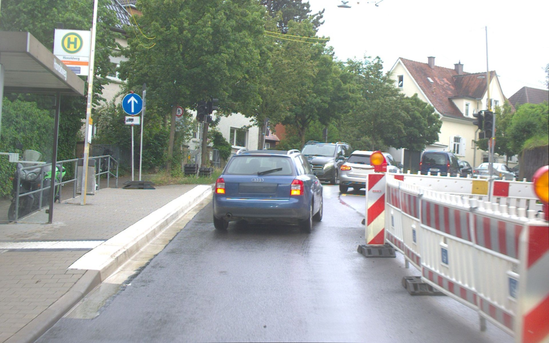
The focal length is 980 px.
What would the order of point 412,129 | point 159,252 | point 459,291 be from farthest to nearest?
point 412,129
point 159,252
point 459,291

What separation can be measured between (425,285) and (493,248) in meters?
2.68

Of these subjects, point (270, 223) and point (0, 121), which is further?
point (270, 223)

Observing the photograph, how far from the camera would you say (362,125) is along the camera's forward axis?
6783 cm

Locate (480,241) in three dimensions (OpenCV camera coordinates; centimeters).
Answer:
(174, 61, 823)

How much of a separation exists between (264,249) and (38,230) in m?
3.69

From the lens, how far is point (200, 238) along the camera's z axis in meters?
15.8

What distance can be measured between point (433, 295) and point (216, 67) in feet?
71.6

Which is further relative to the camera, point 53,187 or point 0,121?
point 53,187

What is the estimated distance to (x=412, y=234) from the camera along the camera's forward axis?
12309 mm

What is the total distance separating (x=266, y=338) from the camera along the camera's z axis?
26.1ft

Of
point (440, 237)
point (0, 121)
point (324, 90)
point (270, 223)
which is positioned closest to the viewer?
point (440, 237)

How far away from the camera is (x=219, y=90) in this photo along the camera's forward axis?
109ft

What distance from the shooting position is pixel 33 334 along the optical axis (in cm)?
765

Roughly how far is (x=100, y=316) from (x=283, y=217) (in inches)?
291

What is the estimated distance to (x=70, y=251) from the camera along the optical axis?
473 inches

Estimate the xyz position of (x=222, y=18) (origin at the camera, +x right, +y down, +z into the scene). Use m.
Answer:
(-1.69, -4.95, 32.71)

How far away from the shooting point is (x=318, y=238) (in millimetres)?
16295

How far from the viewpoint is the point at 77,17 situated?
104 ft

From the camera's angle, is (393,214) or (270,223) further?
(270,223)

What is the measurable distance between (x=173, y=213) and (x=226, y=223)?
201 centimetres

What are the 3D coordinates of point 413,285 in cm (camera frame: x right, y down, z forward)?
(153, 128, 1068)

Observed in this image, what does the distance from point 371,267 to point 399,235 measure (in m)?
1.30
